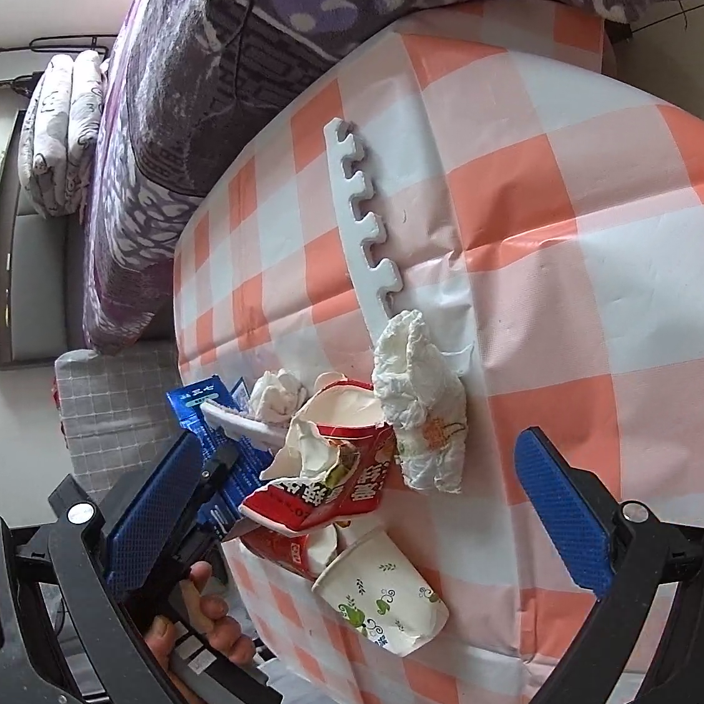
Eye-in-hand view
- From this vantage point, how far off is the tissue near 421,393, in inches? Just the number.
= 6.3
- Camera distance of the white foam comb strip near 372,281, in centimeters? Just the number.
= 19.1
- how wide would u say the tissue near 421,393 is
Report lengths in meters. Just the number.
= 0.037
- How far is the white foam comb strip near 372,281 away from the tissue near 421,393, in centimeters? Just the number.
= 6.3
